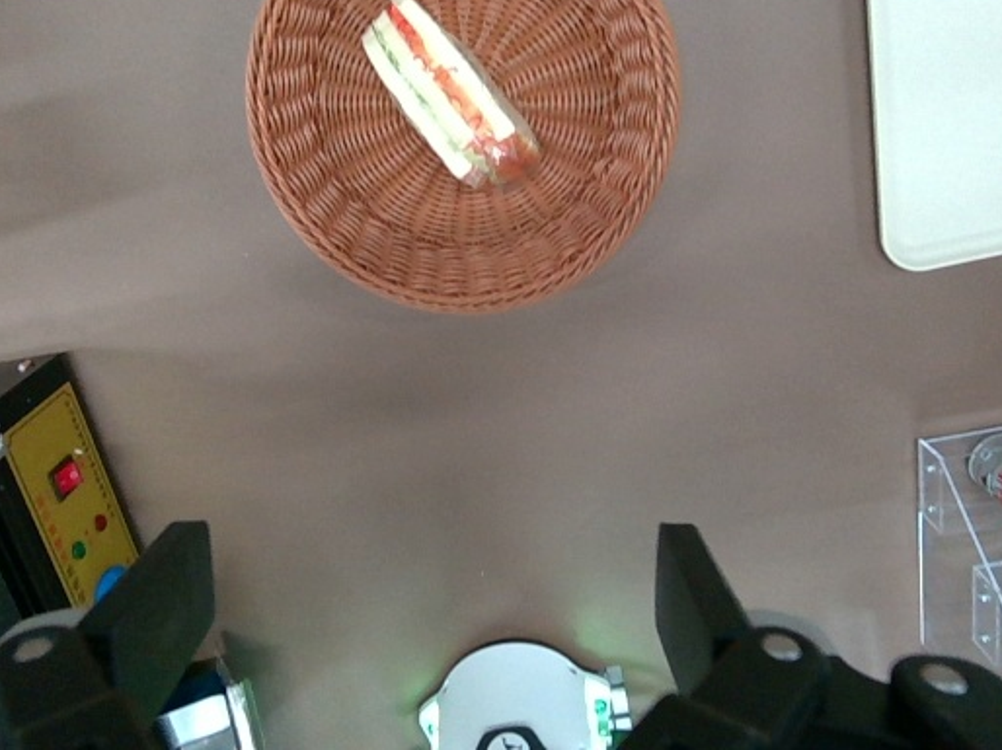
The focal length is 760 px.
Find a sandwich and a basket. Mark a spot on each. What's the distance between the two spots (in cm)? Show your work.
Sandwich: pixel (451, 94), depth ≈ 46.0 cm
Basket: pixel (334, 205), depth ≈ 55.8 cm
Difference across the image ≈ 10.8 cm
Depth difference = 55.8 - 46.0 = 9.8 cm
Total distance = sqrt(difference across the image^2 + depth difference^2) = sqrt(10.8^2 + 9.8^2) = 14.6 cm
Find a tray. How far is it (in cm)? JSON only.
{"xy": [1001, 69], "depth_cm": 55.8}
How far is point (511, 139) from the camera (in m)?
0.445
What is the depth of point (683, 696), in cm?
8.8
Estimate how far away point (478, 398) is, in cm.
63.9
